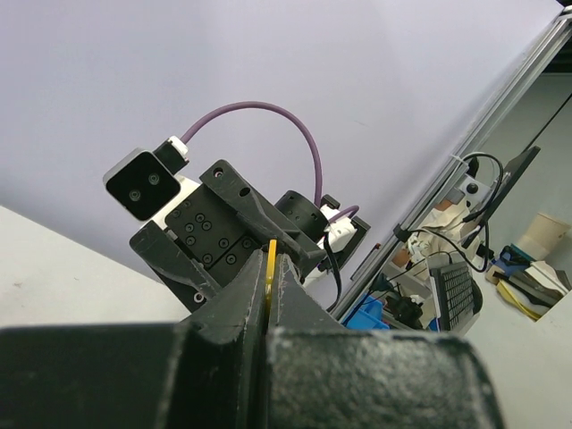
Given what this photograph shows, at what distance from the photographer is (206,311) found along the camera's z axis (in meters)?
0.085

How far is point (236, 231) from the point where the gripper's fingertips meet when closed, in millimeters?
95

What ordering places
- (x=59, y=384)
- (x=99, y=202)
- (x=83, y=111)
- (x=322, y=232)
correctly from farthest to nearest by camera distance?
(x=99, y=202), (x=83, y=111), (x=322, y=232), (x=59, y=384)

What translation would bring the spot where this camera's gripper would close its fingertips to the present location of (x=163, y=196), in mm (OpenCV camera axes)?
(-87, -34, 117)

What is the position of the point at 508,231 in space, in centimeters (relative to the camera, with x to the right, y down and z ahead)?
(184.9, 10.3, 286.0)

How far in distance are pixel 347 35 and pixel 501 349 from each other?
2354 millimetres

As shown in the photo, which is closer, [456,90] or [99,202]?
[456,90]

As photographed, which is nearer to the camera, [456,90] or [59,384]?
[59,384]

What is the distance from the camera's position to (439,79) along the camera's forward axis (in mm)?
701

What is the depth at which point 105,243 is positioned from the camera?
839 mm

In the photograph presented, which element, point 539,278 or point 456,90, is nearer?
point 456,90

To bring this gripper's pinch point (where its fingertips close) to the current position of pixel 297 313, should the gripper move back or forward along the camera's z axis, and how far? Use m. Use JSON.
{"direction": "back", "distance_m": 0.067}

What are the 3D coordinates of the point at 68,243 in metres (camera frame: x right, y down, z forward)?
(-0.476, 0.055, 0.769)

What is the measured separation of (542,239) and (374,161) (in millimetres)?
2384

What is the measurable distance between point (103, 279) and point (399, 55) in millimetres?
759

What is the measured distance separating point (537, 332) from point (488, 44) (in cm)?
210.8

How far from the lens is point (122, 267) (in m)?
0.801

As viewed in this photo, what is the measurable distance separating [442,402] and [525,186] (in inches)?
140.37

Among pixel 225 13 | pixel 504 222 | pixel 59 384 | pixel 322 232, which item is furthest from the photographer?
pixel 504 222

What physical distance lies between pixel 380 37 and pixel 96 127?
613 millimetres

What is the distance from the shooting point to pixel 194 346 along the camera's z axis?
0.040m

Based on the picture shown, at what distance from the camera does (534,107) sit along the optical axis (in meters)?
3.250

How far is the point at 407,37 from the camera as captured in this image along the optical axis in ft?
2.222

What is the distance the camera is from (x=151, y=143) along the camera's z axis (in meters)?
0.758

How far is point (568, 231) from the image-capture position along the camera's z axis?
8.016ft

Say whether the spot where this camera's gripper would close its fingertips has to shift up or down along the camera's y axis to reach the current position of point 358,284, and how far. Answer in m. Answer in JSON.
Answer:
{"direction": "down", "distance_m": 0.140}

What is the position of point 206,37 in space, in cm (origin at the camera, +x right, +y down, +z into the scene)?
(-15.4, -35.5, 68.7)
